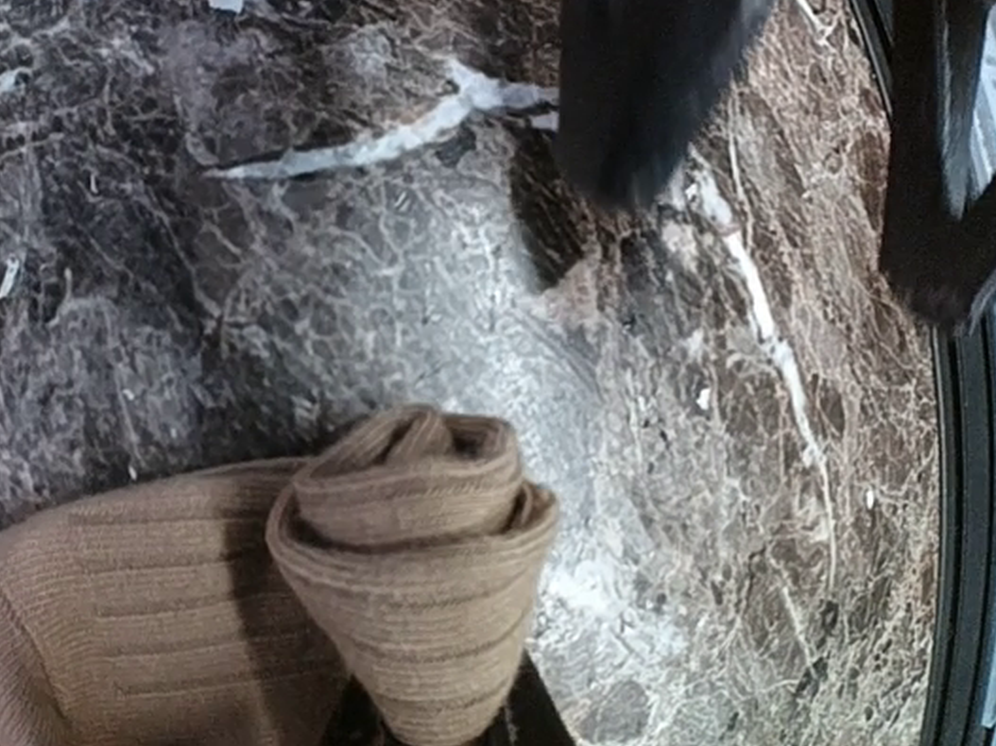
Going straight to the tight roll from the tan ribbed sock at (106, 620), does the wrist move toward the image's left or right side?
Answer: right
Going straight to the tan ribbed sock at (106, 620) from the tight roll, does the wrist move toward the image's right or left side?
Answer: left
